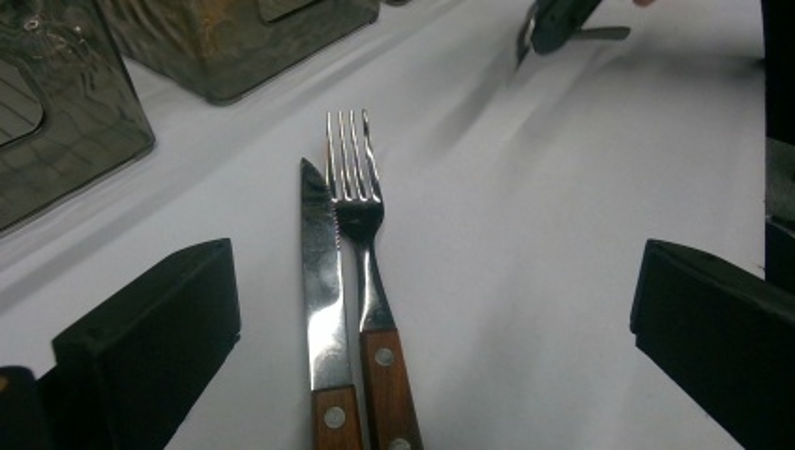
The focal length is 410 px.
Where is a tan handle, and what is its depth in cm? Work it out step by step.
Position in the image: (387, 389)
Endpoints: (367, 395), (409, 387)
Span in the image = √((409 - 367)² + (395 - 387)²) = 43 px
True span ≈ 1.3 cm
Distance = focal length × true span / span in the image = 410 × 1.3 / 43 = 12.4 cm
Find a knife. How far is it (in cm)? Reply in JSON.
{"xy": [334, 407], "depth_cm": 11.9}
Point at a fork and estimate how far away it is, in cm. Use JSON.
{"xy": [351, 173], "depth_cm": 19.4}
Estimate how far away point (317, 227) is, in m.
0.166
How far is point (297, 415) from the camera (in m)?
0.125
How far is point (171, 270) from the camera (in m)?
0.076
